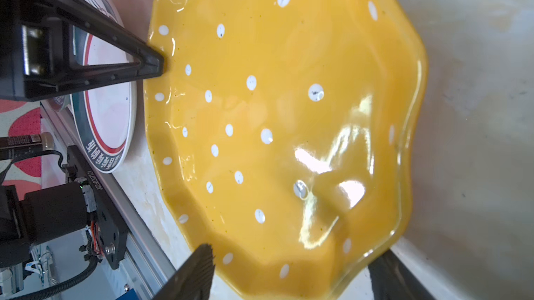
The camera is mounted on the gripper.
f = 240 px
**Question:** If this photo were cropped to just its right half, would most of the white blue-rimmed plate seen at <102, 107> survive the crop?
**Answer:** No

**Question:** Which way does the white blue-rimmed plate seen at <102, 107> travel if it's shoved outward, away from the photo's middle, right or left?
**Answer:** Left

